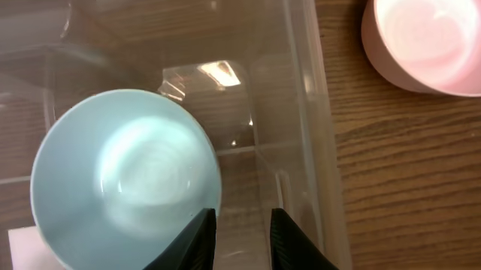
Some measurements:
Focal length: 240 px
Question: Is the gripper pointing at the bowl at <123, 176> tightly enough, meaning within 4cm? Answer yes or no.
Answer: no

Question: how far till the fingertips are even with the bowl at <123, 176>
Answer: 7.6cm

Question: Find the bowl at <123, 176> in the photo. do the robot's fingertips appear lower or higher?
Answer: lower

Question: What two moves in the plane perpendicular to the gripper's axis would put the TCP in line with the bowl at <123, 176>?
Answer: 8.4cm to the left; 3.1cm down

